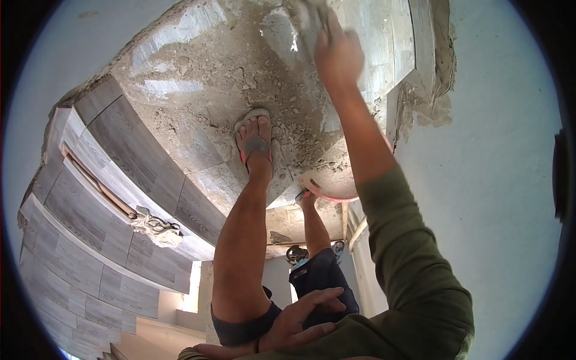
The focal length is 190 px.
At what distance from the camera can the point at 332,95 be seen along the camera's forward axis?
10.97 inches

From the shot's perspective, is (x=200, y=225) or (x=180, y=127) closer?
(x=180, y=127)

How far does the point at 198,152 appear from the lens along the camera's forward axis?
58.1 cm

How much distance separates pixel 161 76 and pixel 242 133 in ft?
0.979

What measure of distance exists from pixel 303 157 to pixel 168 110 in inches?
18.54

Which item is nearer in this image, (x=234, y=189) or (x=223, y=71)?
(x=223, y=71)

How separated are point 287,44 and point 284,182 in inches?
19.54

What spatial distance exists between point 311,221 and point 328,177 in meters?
0.249

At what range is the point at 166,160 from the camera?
21.74 inches

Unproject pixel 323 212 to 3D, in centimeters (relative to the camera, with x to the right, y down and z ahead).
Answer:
(83.7, 78.9, 387.8)

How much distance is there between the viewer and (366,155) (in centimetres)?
27.1

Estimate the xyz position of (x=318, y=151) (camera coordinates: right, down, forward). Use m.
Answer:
(0.111, -0.084, 0.608)

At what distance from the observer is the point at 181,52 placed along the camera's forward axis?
0.323 metres

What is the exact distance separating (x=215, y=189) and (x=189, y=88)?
0.426 metres

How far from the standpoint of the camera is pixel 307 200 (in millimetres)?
1015

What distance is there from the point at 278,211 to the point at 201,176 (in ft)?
10.256

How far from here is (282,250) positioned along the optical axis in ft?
16.793

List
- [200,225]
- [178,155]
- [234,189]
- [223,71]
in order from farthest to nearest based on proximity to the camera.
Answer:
[234,189] > [200,225] > [178,155] > [223,71]

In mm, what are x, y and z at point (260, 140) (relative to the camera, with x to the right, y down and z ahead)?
(-69, -99, 505)

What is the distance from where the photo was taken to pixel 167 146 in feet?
1.784

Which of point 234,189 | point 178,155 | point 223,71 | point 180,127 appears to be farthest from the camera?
point 234,189

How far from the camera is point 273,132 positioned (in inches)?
21.48

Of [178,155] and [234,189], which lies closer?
[178,155]
